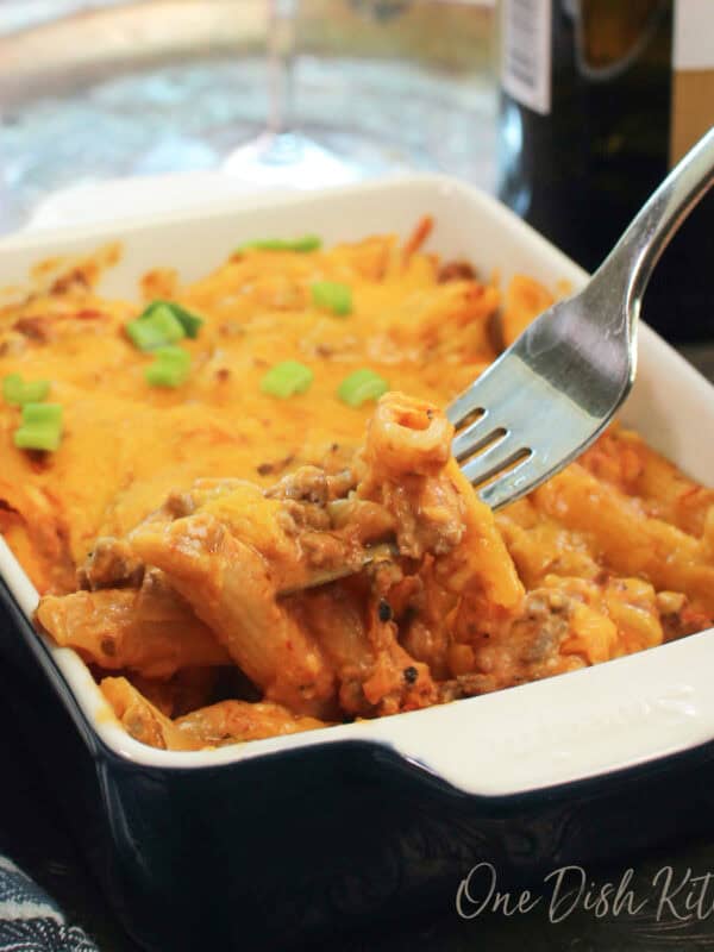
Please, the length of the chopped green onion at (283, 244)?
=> Roughly 1.9 cm
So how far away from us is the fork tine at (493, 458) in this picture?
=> Roughly 39.2 cm
